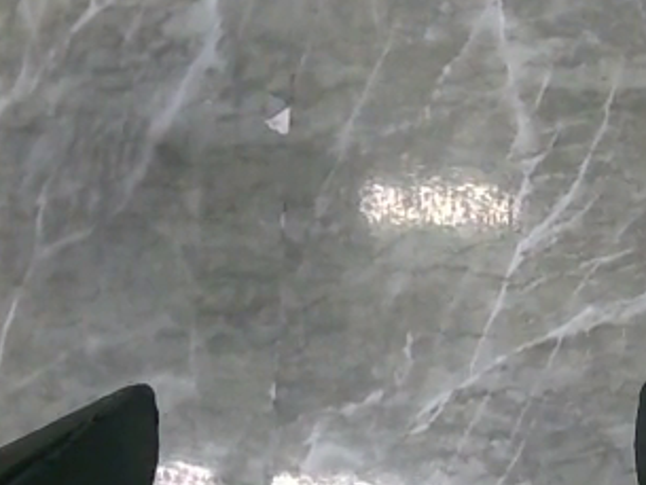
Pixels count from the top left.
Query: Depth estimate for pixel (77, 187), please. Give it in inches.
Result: That's 14.2 inches.
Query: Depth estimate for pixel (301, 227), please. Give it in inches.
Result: That's 12.7 inches.
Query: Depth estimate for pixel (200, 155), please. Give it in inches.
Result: That's 13.4 inches.
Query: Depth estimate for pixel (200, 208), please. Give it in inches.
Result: That's 13.4 inches.
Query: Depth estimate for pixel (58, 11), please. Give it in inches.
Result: That's 14.3 inches.
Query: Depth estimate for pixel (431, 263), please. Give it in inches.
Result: That's 12.0 inches.
